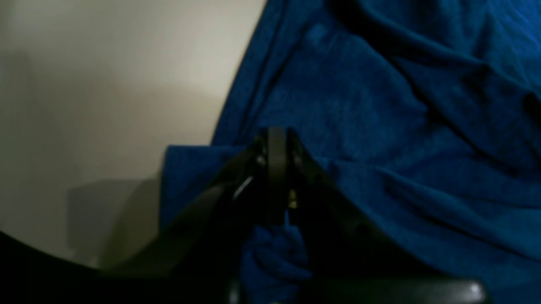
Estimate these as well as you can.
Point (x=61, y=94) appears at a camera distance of 126 mm.
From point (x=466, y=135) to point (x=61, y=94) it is 235 mm.
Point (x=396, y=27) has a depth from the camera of 138 mm.
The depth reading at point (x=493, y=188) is 141 mm.
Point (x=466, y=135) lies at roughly 137 mm from the camera.
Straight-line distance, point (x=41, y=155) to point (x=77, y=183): 25 mm.
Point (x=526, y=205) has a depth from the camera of 142 mm.
